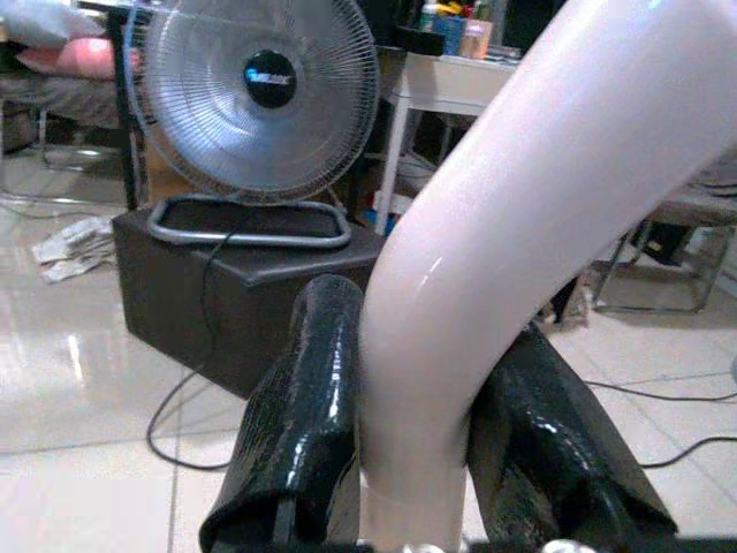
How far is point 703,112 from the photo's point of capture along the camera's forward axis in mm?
84

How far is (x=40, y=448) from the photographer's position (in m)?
0.80

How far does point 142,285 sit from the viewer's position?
0.96m

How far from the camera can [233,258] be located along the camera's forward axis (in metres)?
0.85

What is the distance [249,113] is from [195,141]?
10.4 centimetres

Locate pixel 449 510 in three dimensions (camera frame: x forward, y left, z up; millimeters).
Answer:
(86, -15, -44)

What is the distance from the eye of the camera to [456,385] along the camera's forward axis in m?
0.07

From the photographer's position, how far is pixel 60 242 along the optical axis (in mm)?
1305

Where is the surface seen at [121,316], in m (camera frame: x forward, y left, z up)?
(1.118, 0.593, -0.109)

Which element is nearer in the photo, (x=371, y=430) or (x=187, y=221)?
(x=371, y=430)

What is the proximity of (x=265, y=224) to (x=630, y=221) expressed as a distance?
2.977ft

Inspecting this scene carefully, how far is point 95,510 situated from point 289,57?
2.621 ft

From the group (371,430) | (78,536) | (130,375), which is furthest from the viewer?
(130,375)

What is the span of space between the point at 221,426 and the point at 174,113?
570mm

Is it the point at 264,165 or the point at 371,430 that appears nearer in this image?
the point at 371,430

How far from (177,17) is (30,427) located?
0.75 metres

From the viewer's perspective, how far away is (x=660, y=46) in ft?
0.27

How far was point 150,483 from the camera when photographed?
2.538 feet

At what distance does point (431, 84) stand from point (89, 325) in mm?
987

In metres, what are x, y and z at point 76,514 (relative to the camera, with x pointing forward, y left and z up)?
(0.714, 0.446, -0.371)

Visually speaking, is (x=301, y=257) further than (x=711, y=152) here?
Yes

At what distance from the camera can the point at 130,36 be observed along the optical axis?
0.73 meters

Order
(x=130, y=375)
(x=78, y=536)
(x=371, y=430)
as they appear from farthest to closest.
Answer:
(x=130, y=375), (x=78, y=536), (x=371, y=430)
